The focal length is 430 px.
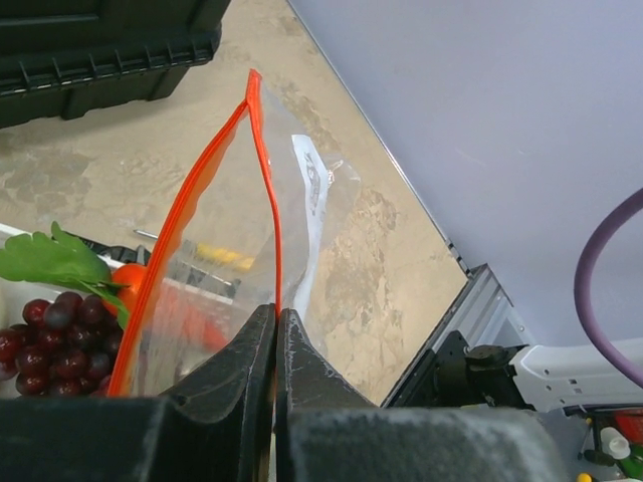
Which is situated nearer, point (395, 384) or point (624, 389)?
point (624, 389)

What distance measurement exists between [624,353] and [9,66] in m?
0.583

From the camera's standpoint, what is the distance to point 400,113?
2.689ft

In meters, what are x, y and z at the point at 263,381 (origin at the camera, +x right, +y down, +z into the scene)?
(-0.012, 0.028, 0.087)

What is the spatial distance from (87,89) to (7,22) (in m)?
0.123

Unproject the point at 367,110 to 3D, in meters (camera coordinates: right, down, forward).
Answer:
(0.088, -0.255, 0.854)

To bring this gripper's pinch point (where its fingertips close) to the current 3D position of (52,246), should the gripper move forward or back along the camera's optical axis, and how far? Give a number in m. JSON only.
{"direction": "forward", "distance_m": 0.112}

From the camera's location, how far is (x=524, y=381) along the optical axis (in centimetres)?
51.2

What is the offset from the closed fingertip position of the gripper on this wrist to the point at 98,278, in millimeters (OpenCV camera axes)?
(-132, 0, 131)

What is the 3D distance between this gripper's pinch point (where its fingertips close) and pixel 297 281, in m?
0.015

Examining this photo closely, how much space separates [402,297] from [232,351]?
1.956 ft

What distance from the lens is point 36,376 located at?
0.947 feet

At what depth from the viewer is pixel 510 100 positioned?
70.3 centimetres

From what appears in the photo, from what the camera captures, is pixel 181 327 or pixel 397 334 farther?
pixel 397 334

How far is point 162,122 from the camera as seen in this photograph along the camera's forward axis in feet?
1.688

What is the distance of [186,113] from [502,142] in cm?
51.3

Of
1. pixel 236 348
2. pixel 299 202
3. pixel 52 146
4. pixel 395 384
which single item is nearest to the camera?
pixel 236 348

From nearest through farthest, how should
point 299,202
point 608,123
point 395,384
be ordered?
point 299,202 → point 395,384 → point 608,123

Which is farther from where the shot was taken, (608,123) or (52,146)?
(608,123)

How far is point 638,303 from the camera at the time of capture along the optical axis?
2.378 ft

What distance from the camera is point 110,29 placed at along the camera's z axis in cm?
34.6

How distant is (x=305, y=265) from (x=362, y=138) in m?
0.639

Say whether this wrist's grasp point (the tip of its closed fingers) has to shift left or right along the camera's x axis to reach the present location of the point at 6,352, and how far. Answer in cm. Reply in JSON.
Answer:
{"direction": "left", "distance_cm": 19.8}

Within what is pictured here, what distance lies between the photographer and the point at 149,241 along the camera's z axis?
1.473 ft

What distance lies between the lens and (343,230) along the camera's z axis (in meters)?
0.645

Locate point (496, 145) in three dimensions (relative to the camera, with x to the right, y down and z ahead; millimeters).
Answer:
(295, -162, 745)

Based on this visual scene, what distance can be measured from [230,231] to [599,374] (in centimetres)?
45.0
